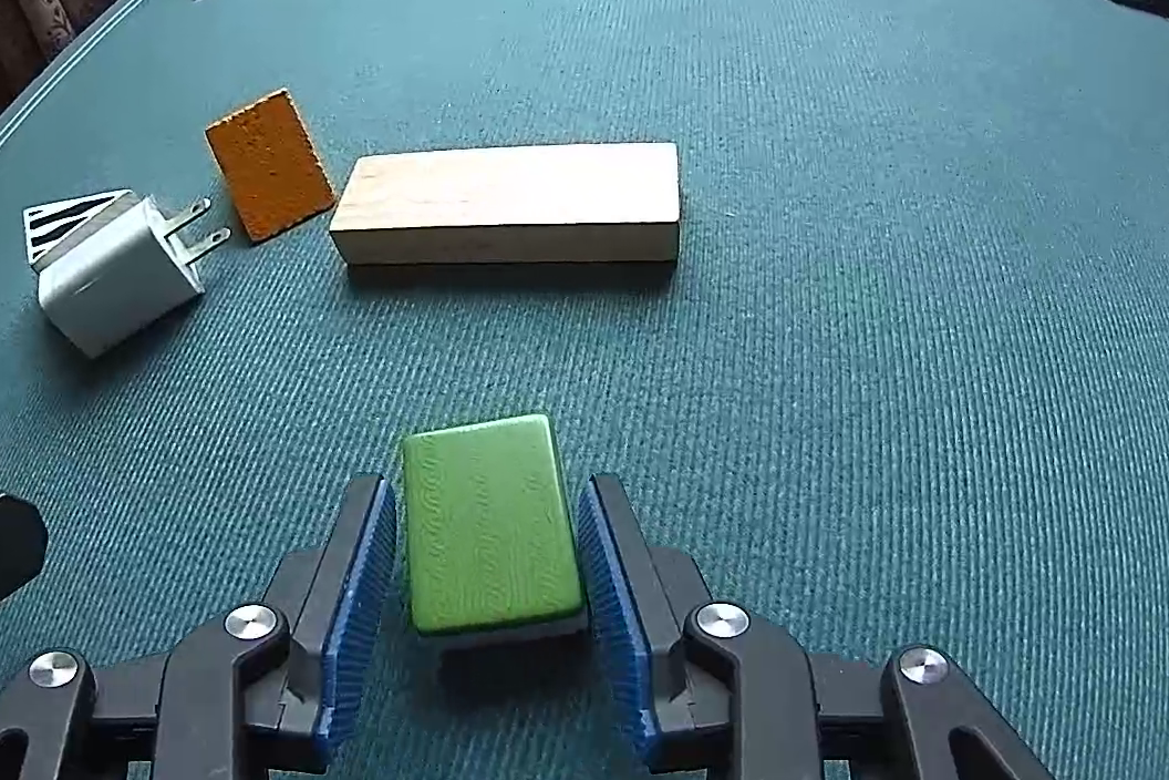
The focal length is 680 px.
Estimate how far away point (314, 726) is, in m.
0.07
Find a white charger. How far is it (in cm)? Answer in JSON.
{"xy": [120, 273], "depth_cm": 17.1}
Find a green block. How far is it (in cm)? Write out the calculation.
Pixel: (490, 539)
Edges: (402, 547), (572, 521)
Size in pixels = √((572 - 402)² + (547 - 521)²) = 172 px
Actual size ≈ 3.0 cm
Distance from the camera = focal length × actual size / size in pixels = 680 × 3.0 / 172 = 11.9 cm
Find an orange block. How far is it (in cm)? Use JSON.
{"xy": [269, 164], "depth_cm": 20.0}
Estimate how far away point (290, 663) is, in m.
0.07
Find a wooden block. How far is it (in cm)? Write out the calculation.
Pixel: (510, 201)
Edges: (333, 212), (681, 202)
Size in pixels = √((681 - 333)² + (212 - 202)²) = 348 px
Actual size ≈ 9.0 cm
Distance from the camera = focal length × actual size / size in pixels = 680 × 9.0 / 348 = 17.6 cm
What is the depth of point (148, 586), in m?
0.14
